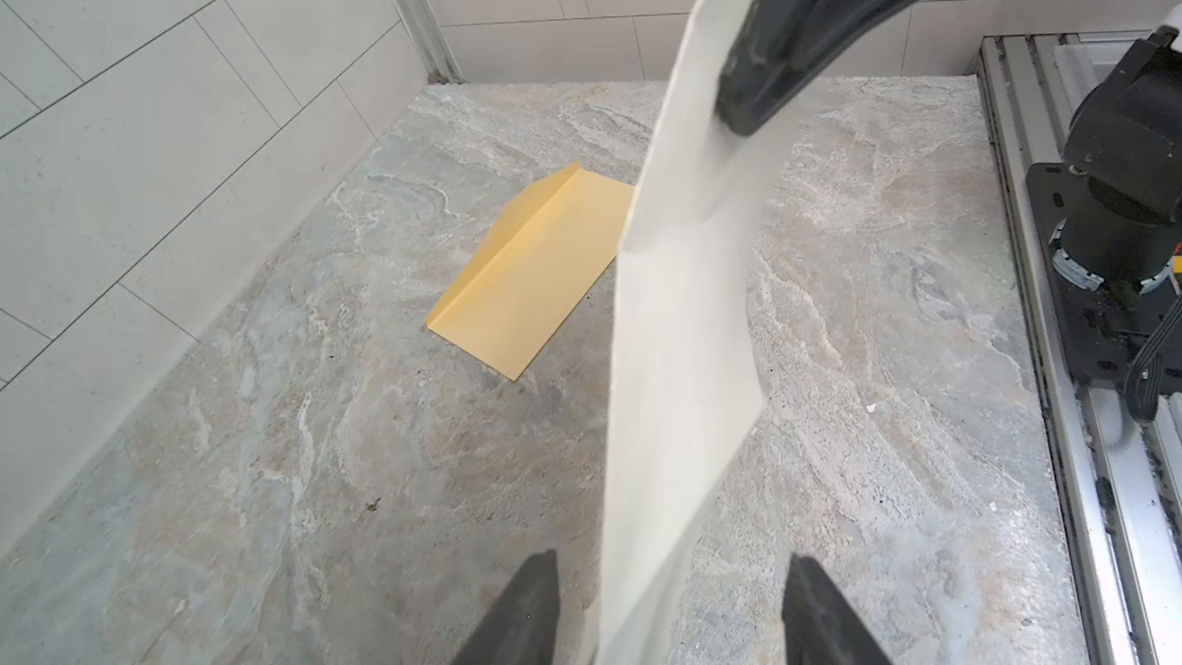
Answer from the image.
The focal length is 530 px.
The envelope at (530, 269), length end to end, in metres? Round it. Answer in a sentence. In the real world, the longest dimension of the envelope at (530, 269) is about 0.22 metres.
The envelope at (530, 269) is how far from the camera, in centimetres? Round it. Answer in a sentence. The depth of the envelope at (530, 269) is 50 centimetres.
